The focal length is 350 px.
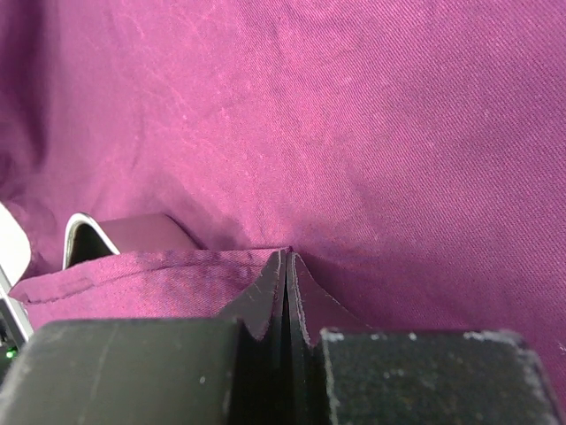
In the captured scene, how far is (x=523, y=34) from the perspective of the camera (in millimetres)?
88

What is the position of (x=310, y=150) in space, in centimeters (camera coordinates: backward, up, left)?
(-13.0, 2.5, -0.8)

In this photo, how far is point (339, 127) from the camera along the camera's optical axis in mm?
121

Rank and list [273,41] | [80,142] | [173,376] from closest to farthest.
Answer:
[173,376]
[273,41]
[80,142]

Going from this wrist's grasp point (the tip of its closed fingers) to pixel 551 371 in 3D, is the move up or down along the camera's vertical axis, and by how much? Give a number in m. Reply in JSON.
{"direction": "down", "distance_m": 0.025}

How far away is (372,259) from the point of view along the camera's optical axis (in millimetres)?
121

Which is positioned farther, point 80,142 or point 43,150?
point 43,150

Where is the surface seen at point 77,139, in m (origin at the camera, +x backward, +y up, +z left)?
(-0.259, 0.059, 0.160)

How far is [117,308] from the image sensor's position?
141 mm

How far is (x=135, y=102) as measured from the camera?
20.2cm

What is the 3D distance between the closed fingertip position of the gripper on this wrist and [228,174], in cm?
4.7

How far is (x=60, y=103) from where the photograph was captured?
0.27 metres

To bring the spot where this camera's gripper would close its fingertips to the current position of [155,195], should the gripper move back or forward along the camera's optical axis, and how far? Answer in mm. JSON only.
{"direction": "forward", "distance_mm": 55}

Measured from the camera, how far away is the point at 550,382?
3.84 inches

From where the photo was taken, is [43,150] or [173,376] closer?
[173,376]

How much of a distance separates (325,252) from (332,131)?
45 mm

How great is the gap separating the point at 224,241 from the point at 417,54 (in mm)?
115

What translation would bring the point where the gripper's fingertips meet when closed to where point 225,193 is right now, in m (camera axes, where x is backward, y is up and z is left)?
(-0.015, 0.030, 0.029)

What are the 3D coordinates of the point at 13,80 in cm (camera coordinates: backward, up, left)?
(-27.5, 11.0, 22.1)

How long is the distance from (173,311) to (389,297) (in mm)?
78

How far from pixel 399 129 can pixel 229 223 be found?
0.09m

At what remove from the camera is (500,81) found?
0.09m

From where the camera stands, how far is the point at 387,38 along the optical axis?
107 millimetres

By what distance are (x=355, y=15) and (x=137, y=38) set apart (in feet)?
0.45

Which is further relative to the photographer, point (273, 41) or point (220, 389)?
point (273, 41)

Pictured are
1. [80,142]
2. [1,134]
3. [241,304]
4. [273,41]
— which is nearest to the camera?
[241,304]

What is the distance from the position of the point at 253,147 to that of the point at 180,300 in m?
0.07
